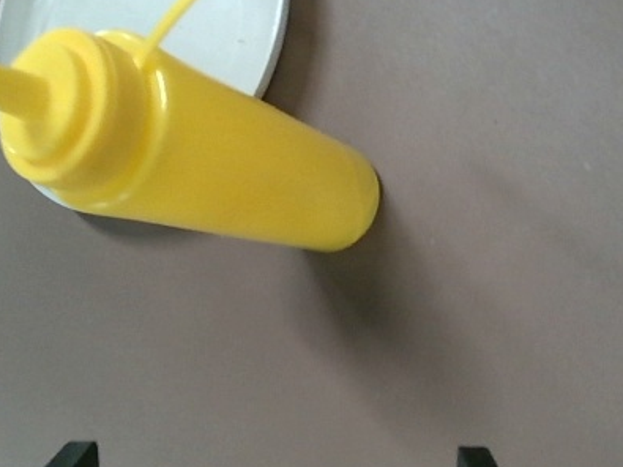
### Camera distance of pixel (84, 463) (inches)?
It's 5.6 in away.

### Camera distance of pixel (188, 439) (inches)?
It's 11.7 in away.

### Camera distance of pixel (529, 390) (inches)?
It's 8.9 in away.

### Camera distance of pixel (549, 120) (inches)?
It's 9.2 in away.

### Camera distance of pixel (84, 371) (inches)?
It's 13.2 in away.

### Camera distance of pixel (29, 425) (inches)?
It's 13.9 in away.

